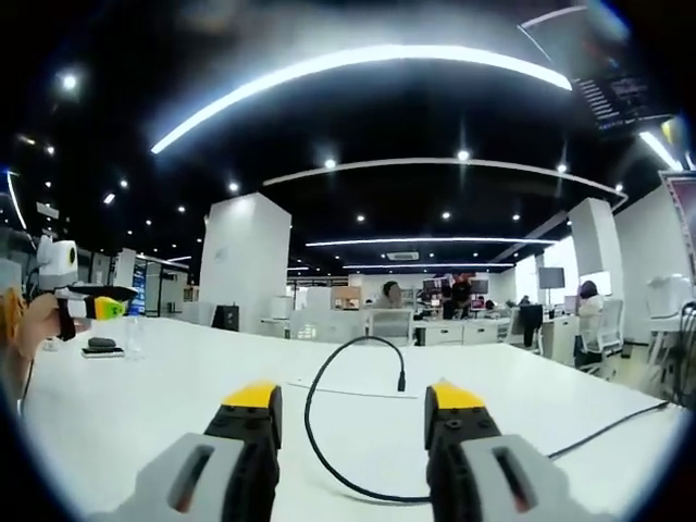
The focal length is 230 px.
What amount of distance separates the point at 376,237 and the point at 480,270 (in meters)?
2.880

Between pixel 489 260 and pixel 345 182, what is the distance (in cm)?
412.9

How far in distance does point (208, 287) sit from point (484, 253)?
5940 mm

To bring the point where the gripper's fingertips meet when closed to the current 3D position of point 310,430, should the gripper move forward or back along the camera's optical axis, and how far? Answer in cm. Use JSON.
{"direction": "forward", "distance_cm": 7.1}

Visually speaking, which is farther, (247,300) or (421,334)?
(247,300)

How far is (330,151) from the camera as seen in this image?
2.684m

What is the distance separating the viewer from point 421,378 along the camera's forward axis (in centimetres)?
51.3

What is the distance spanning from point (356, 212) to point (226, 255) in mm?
2602

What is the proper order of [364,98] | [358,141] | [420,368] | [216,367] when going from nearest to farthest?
[216,367]
[420,368]
[364,98]
[358,141]

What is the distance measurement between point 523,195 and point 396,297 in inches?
119.83

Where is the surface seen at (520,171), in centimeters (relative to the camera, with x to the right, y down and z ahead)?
(259.9, -160.5, 256.3)

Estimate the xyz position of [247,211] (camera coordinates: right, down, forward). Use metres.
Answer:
(-1.439, -0.883, 2.868)

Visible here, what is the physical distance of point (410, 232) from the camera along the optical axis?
16.724ft

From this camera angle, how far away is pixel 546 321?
1915 millimetres

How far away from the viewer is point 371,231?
204.30 inches

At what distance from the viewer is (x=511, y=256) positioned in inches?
196.81

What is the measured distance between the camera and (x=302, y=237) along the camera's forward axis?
5.437m

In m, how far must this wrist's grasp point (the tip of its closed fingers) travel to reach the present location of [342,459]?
0.179

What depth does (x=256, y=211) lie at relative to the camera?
2.872 metres

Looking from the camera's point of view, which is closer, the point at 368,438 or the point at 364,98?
the point at 368,438

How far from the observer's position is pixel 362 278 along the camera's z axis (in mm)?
5690

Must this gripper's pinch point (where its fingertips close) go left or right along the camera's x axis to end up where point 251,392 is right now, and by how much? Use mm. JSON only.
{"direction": "left", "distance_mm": 57}

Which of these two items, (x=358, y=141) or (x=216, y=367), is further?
(x=358, y=141)

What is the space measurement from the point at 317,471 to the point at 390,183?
3.764 meters

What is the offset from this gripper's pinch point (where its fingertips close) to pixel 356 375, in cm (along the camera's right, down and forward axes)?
(0.1, 20.7, 43.5)

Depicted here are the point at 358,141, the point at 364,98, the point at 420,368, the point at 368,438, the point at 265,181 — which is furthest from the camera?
the point at 265,181

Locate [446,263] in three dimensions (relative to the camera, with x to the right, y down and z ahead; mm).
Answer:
(2281, -280, 5210)
